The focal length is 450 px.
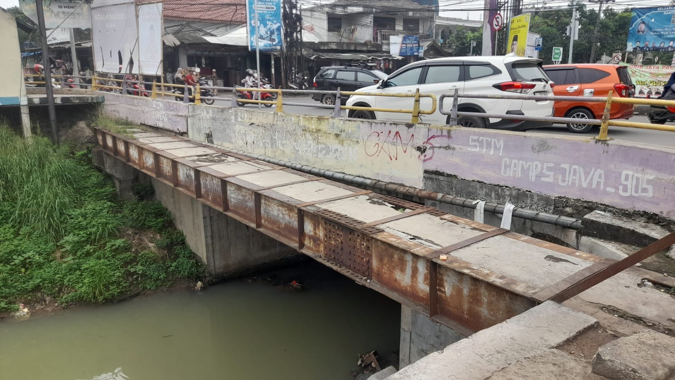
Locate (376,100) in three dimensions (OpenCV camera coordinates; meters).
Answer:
(0.85, -1.92, 9.76)

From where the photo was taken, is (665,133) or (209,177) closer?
(209,177)

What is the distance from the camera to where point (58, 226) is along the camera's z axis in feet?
39.9

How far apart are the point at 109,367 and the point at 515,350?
27.6ft

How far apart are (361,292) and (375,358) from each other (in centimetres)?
307

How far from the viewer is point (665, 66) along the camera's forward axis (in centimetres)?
1967

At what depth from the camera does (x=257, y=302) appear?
11.2 metres

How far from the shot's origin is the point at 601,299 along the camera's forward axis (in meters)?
3.76

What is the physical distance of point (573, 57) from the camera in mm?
34312

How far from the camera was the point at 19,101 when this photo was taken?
49.6ft

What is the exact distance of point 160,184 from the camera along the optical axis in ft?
47.9

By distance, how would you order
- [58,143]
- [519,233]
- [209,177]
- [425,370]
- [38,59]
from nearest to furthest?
[425,370], [519,233], [209,177], [58,143], [38,59]

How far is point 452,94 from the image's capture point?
845 centimetres

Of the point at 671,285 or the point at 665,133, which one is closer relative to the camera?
the point at 671,285

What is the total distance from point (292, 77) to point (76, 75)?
41.8 ft

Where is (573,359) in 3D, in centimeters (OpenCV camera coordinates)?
(146, 104, 280)

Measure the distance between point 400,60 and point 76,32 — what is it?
82.2 feet

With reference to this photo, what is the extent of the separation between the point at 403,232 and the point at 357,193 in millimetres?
2053

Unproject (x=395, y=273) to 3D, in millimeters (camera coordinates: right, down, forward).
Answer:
(621, 903, 4895)

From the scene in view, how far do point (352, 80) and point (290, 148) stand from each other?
1054 cm

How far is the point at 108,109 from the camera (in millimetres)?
17609

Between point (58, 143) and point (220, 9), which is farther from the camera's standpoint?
point (220, 9)

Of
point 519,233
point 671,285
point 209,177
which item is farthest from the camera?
point 209,177
